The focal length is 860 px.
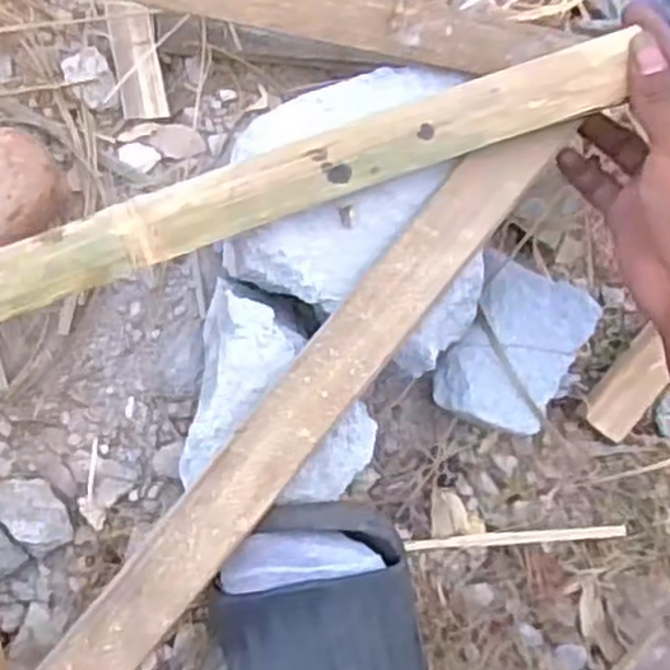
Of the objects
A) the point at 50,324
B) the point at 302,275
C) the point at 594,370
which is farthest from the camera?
the point at 594,370

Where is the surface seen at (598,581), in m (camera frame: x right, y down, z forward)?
(0.150, 0.142, 0.535)

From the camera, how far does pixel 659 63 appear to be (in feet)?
1.393

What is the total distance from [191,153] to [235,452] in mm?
195

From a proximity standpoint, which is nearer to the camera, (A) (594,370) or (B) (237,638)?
(B) (237,638)

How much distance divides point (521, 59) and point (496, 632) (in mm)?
317

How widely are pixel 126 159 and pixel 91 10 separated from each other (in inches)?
3.54

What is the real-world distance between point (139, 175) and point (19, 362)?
0.427 feet

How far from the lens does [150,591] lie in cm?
39.6

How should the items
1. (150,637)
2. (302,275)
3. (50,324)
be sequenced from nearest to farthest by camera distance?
(150,637)
(302,275)
(50,324)

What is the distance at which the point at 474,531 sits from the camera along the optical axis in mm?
528

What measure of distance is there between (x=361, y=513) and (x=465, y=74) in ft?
0.743

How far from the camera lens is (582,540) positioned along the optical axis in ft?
1.771

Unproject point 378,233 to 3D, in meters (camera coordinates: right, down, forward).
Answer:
(0.021, -0.051, 0.434)

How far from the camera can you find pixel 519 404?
0.494 m

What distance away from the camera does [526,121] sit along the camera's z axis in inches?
16.80

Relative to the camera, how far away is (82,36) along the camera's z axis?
1.605 ft

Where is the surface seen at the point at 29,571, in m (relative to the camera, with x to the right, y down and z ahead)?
(-0.171, 0.132, 0.475)

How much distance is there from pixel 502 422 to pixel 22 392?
26.7cm

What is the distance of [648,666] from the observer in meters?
0.533

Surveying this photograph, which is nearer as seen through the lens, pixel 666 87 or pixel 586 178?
pixel 666 87

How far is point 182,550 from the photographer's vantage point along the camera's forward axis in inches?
15.75
